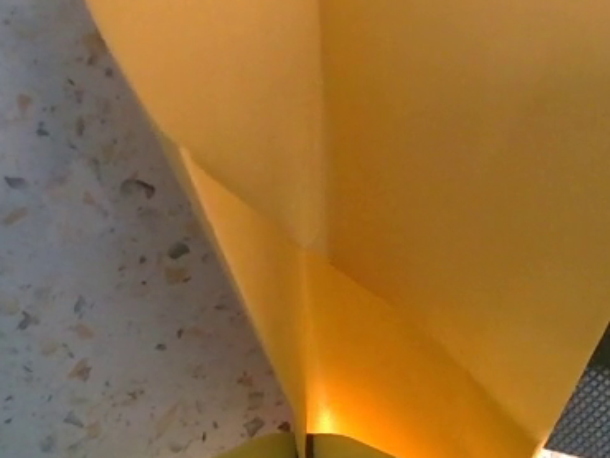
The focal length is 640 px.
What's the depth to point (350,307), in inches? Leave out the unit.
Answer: 4.2
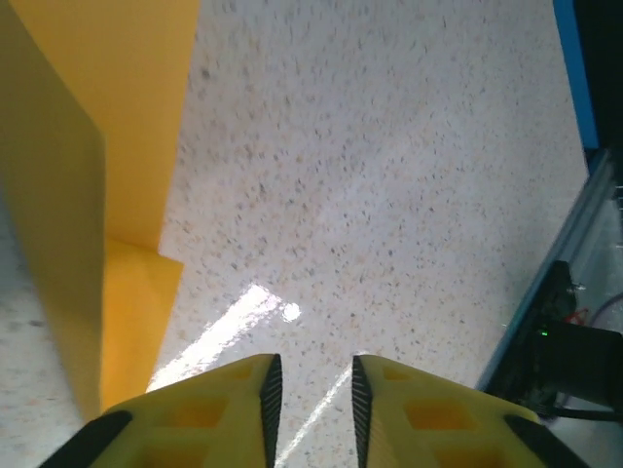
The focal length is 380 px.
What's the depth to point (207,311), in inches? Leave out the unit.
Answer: 6.4
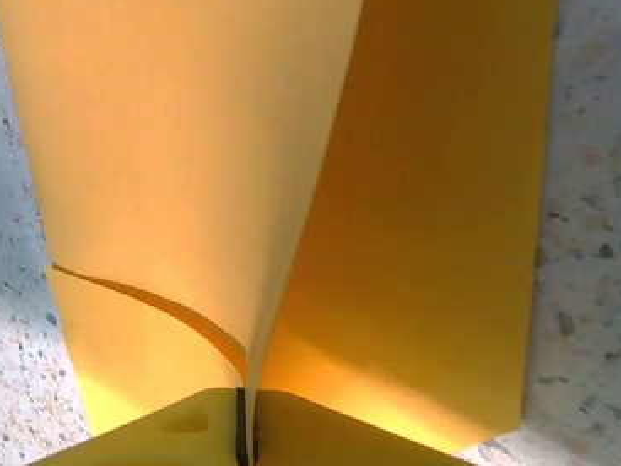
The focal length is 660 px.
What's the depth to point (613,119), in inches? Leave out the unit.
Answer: 2.9
